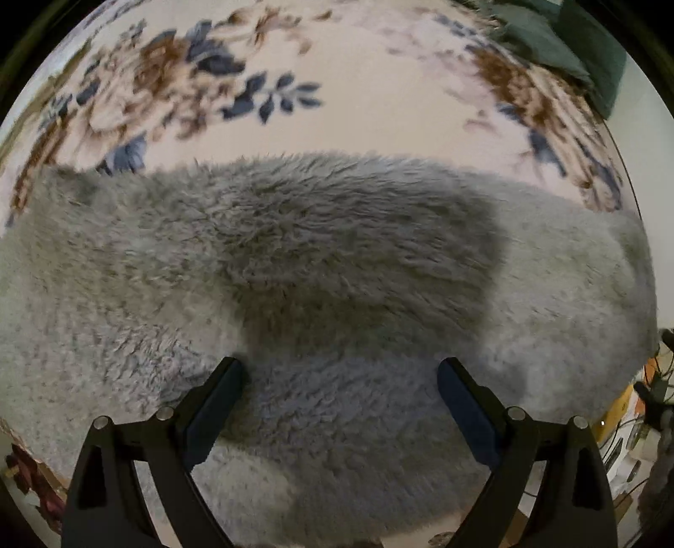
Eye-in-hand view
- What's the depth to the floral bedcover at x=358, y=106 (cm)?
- The floral bedcover at x=358, y=106 sits about 15.8 centimeters away.
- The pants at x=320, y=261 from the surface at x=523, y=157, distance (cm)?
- Around 21.1 centimeters, point to point.
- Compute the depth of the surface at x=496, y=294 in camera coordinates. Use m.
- Around 0.157 meters.
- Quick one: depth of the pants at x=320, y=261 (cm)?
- Its depth is about 14.6 centimeters.
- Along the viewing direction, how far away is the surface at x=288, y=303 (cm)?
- It's 14.2 centimeters away.
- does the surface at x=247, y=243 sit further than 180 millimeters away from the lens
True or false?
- False.
